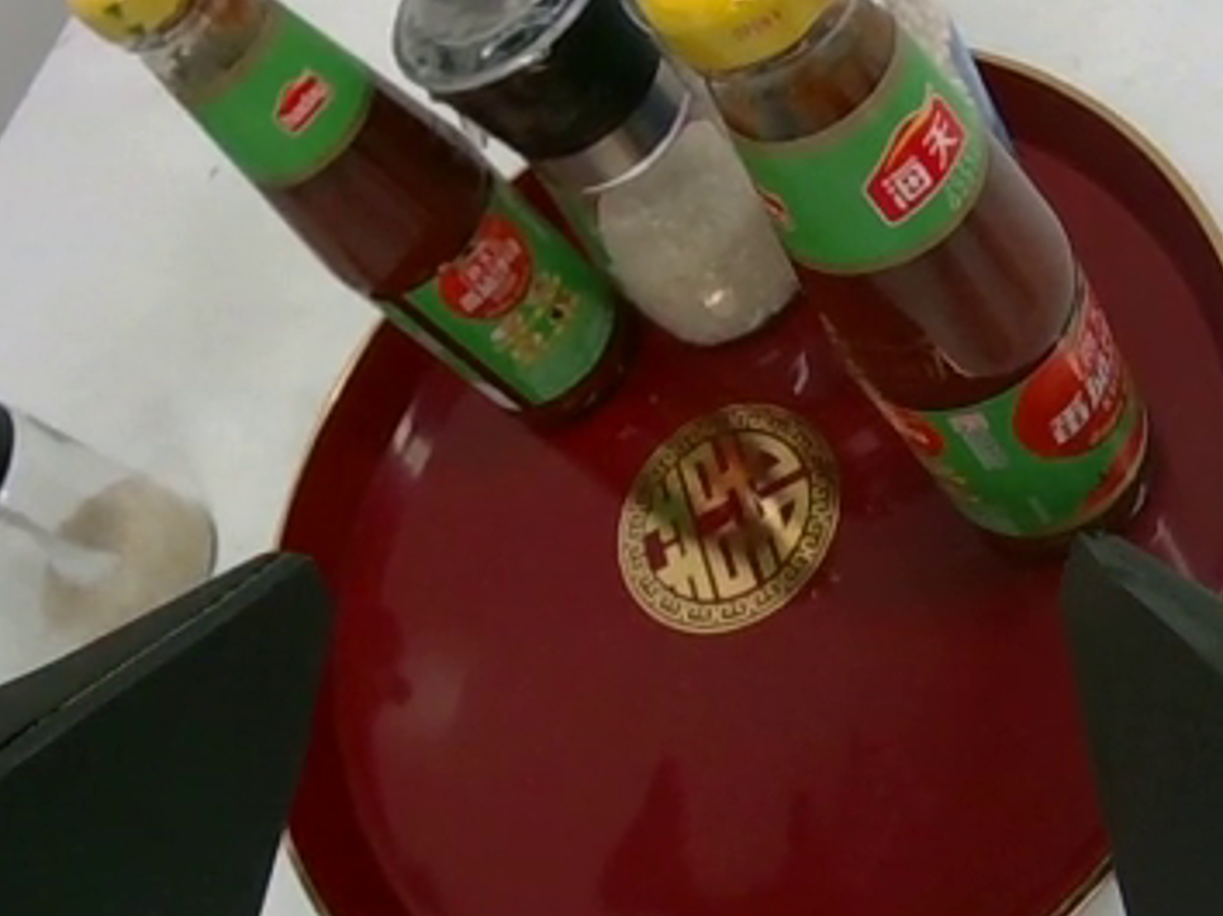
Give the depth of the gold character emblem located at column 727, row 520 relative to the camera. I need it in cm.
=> Maybe 38.6 cm.
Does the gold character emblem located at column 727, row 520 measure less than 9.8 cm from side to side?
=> yep
